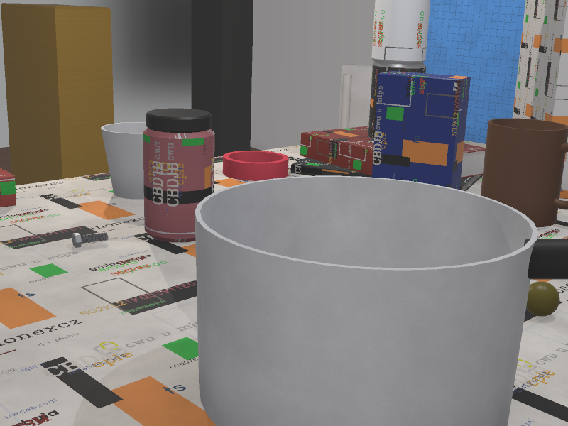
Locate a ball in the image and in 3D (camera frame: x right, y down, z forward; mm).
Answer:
(542, 299), at (202, 67, 597)

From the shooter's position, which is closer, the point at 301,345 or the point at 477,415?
the point at 301,345

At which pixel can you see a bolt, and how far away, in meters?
[88, 238], 0.741 meters

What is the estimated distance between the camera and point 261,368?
0.397m

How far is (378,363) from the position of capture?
377mm

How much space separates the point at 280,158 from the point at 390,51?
0.695 ft

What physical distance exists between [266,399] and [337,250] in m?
0.185

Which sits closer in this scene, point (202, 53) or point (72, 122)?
point (72, 122)

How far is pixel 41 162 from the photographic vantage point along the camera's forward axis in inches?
77.04

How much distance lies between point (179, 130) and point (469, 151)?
0.464 metres

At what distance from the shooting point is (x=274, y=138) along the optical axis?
207.96 inches

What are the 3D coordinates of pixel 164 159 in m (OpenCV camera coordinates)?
(-0.115, -0.051, 0.735)

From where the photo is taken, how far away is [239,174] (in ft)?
3.393

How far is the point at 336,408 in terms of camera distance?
386 mm

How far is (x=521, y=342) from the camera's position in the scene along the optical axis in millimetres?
562

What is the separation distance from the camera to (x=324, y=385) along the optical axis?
383mm

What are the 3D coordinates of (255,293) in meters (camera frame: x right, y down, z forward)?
(-0.015, 0.041, 0.388)

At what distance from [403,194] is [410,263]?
0.051 metres

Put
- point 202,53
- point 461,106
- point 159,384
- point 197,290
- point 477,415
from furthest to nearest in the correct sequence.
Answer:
1. point 202,53
2. point 461,106
3. point 159,384
4. point 197,290
5. point 477,415
